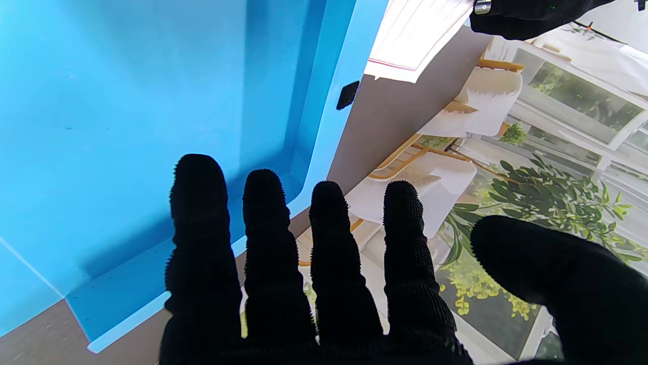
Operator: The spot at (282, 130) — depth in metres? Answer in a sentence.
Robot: The camera is separated from the spot at (282, 130) by 0.296 metres.
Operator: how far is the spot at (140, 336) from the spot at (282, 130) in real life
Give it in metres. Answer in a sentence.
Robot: The 3D distance between the spot at (282, 130) and the spot at (140, 336) comes to 0.320 metres.
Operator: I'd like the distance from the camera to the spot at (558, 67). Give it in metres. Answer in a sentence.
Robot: The camera is separated from the spot at (558, 67) by 0.805 metres.
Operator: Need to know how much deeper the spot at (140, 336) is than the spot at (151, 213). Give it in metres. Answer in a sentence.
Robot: The extra depth of the spot at (140, 336) over the spot at (151, 213) is 0.121 metres.
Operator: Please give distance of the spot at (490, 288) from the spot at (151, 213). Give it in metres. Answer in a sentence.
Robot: The spot at (490, 288) and the spot at (151, 213) are 0.538 metres apart.
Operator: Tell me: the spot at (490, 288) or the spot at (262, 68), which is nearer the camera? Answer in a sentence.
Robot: Out of the spot at (490, 288) and the spot at (262, 68), closest to the camera is the spot at (262, 68).
